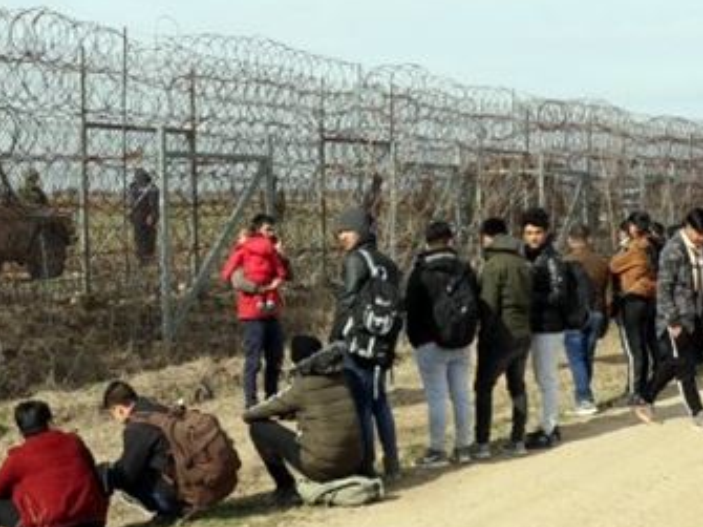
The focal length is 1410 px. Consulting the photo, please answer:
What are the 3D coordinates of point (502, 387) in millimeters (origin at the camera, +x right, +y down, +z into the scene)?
(1329, 1088, 12354)

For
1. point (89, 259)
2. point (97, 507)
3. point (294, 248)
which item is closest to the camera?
point (97, 507)

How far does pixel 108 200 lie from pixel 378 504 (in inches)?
226

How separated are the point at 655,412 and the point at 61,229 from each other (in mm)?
5293

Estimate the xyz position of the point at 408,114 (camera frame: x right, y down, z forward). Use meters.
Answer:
(0.63, -1.66, 15.84)

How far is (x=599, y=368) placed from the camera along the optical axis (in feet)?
44.5

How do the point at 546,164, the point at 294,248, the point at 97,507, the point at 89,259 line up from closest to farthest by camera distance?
the point at 97,507
the point at 89,259
the point at 294,248
the point at 546,164

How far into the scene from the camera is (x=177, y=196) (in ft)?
44.4

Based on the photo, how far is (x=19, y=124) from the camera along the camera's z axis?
11.5 m

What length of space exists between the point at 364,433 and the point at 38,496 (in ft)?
6.23

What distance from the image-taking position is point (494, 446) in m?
9.46

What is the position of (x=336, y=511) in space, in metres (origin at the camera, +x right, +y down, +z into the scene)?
(-0.08, 1.33, 7.57)

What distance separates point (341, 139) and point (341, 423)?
25.6 feet

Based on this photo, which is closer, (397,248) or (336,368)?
(336,368)

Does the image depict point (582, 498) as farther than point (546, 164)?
No

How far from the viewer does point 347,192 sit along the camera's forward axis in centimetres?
1531

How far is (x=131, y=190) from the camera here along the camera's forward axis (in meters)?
12.8

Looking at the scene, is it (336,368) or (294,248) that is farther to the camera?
(294,248)

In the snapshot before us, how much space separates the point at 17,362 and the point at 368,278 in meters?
4.15

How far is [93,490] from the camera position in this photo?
696 centimetres

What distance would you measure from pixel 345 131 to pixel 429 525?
8660mm

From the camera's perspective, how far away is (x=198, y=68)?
13.4 metres

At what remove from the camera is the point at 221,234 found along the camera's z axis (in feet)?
44.1
